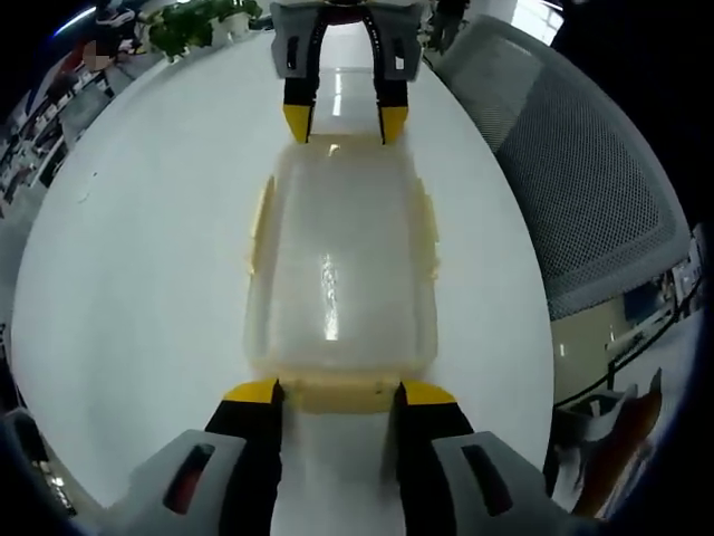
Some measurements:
Prompt: Does the camera see point (242, 168) from a shorter distance than point (290, 367)?
Response: Nope.

Prompt: Check if point (548, 350) is closer to camera than point (351, 455).
Response: Nope.

Prompt: Along the viewing direction, how far away is point (521, 217) in inches? Tell me briefly.
Response: The depth is 6.6 in.

